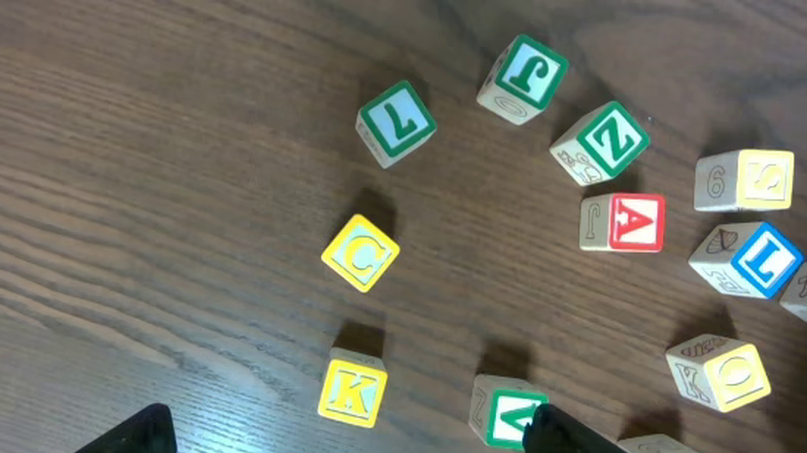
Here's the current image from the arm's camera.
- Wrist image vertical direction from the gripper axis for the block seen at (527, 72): up
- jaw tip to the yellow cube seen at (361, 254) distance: 151 mm
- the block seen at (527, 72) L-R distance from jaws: 92 mm right
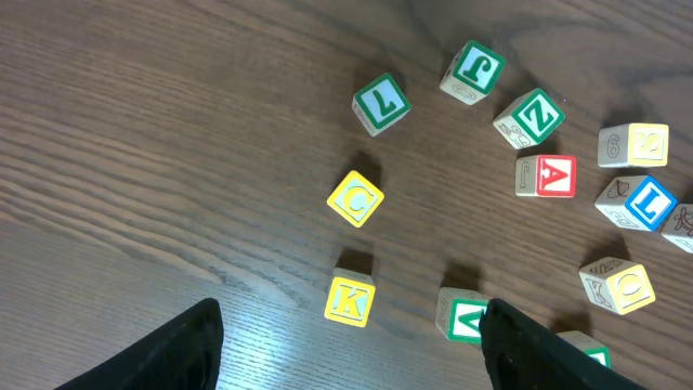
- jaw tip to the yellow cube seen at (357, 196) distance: 152 mm
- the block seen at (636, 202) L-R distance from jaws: 209 mm right
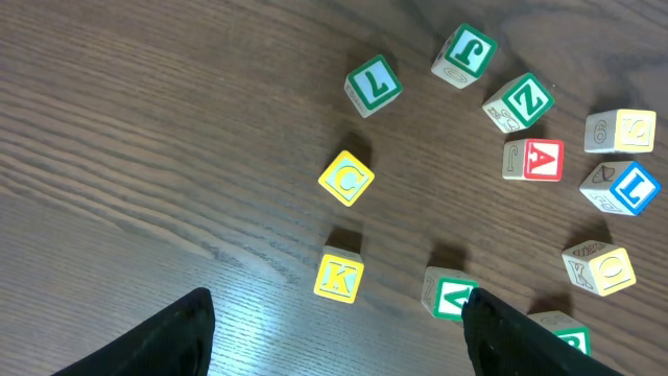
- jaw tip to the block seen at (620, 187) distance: 263 mm
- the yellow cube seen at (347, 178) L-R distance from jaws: 8 mm right
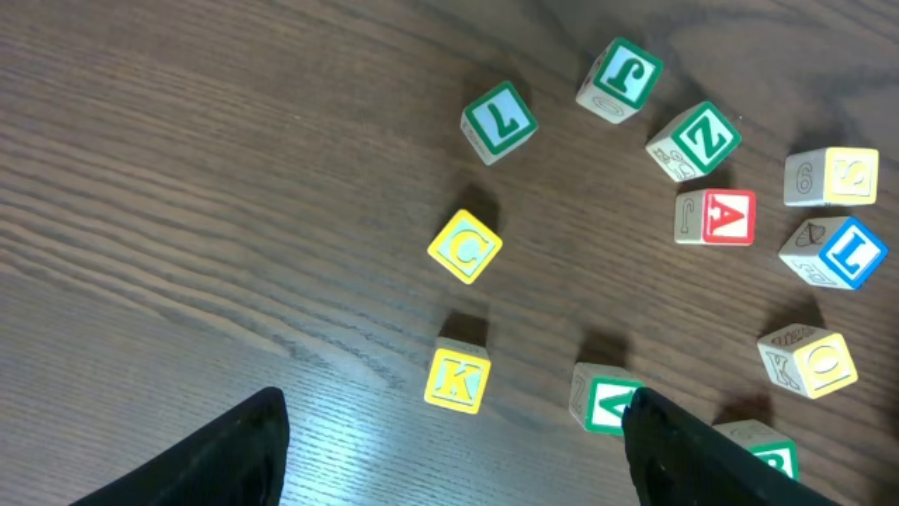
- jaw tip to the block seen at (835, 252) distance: 264 mm
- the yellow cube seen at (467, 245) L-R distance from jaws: 8 mm right
